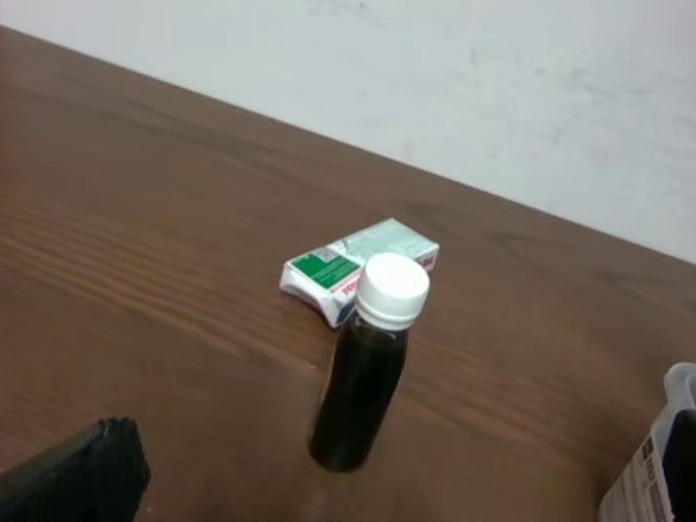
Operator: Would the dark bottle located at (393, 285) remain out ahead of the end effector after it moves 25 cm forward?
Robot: no
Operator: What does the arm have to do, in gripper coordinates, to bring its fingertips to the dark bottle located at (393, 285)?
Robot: right 0.1 cm; down 4.4 cm; forward 12.9 cm
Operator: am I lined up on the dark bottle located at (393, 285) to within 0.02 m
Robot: no
